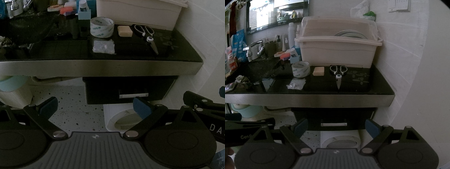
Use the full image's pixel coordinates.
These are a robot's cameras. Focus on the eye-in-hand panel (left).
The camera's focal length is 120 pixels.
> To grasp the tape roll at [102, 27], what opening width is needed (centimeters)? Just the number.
7.8
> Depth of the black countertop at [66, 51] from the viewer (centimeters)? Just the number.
34.4
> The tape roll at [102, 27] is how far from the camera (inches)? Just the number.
14.6
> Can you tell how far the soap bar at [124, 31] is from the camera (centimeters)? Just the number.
40.0
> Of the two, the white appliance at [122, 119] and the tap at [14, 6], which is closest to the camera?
tap
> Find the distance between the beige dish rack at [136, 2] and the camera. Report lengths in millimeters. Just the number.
396
